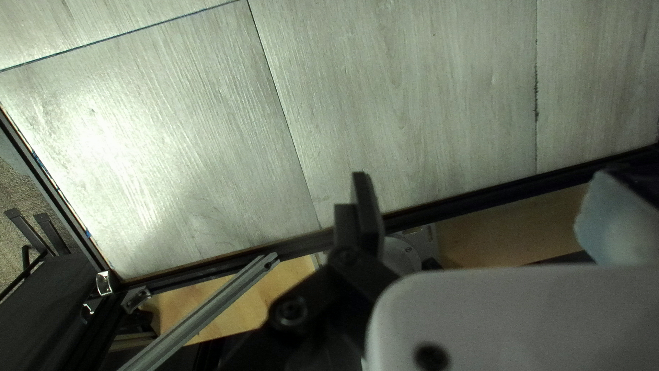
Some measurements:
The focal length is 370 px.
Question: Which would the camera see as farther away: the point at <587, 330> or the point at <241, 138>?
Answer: the point at <241, 138>

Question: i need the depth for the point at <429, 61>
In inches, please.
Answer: 16.9 inches

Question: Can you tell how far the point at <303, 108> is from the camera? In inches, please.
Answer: 17.5 inches

